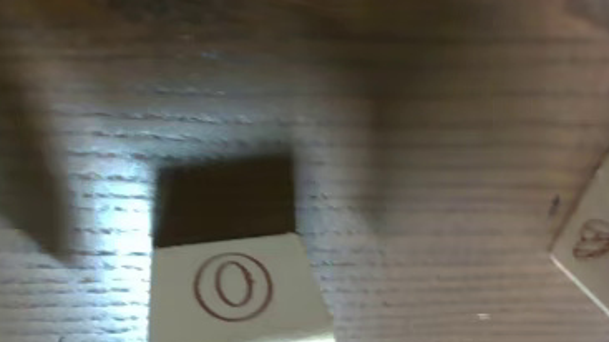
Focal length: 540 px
Point column 427, row 80 appears at a camera distance of 0.104 metres.
The vector from point column 498, row 37 to point column 531, row 120 has a length of 0.020 metres.
Looking through the camera, point column 498, row 37 is about 0.103 metres away.
Point column 223, row 266 and point column 143, row 128 are 0.029 metres apart.
Point column 418, row 45 appears at a camera distance of 0.100 metres.
The picture puts point column 223, row 266 at a depth of 0.096 metres.
The scene depth at point column 263, row 95 is 0.097 metres.
